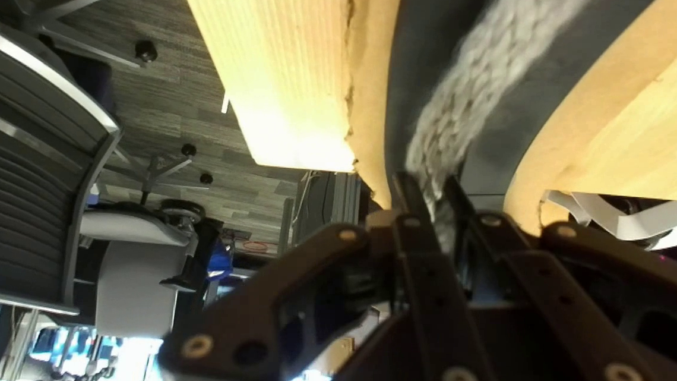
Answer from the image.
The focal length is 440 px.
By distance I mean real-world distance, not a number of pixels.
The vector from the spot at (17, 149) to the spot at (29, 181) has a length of 9cm.
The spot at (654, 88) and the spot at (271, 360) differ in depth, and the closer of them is the spot at (271, 360).
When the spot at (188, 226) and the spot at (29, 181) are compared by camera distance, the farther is the spot at (188, 226).
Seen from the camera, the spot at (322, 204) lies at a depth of 185cm.
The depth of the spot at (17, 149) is 117cm.
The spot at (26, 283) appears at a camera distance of 110cm.
